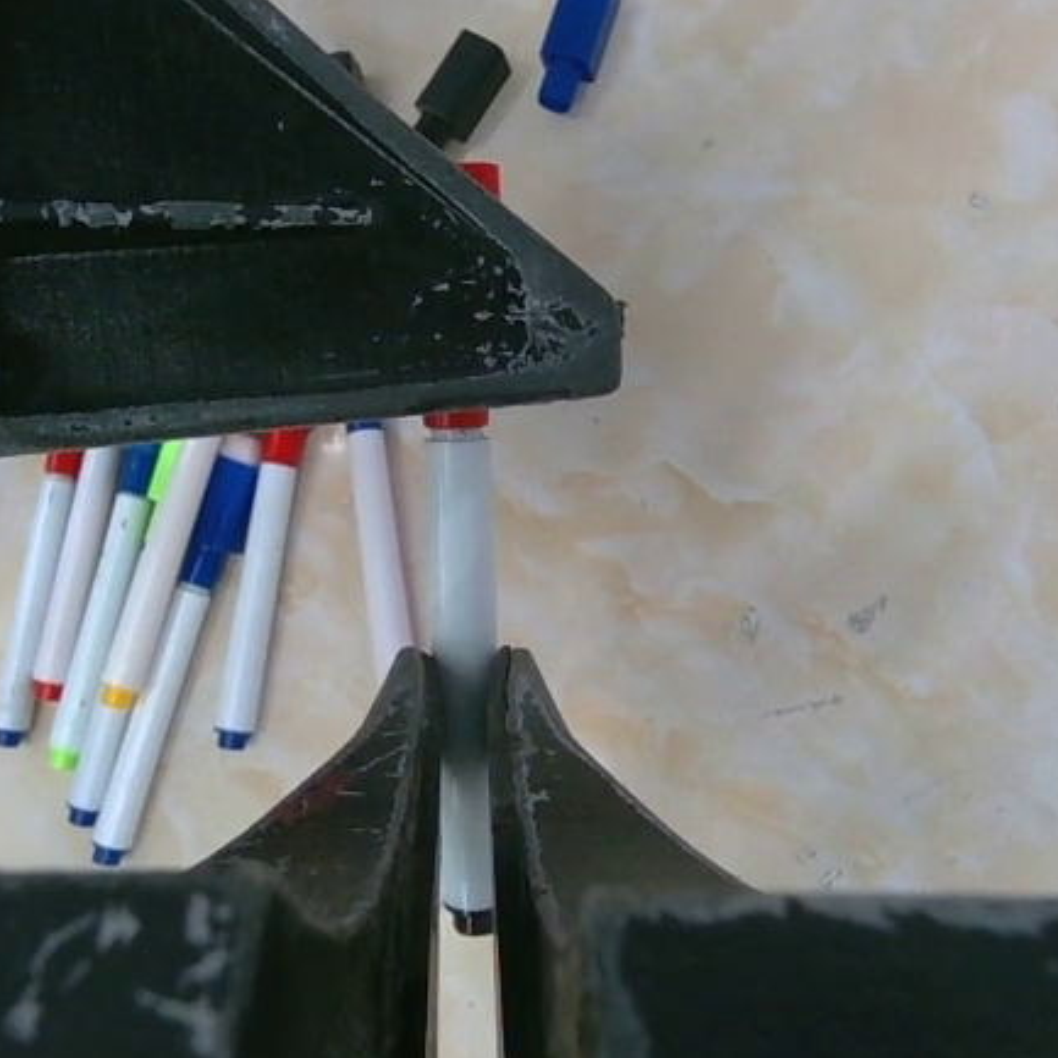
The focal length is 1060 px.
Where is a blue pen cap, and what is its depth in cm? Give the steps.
Position in the image: (233, 480)
Opposite edges: (204, 590), (238, 462)
Span in the image = √((238 - 204)² + (590 - 462)²) = 132 px
True span ≈ 3.3 cm
Depth = focal length × true span / span in the image = 1060 × 3.3 / 132 = 26.5 cm
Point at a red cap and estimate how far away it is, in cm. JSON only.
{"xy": [470, 419], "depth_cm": 13.7}
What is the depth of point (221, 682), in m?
0.268
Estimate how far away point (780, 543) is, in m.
0.241
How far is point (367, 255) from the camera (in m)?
0.120
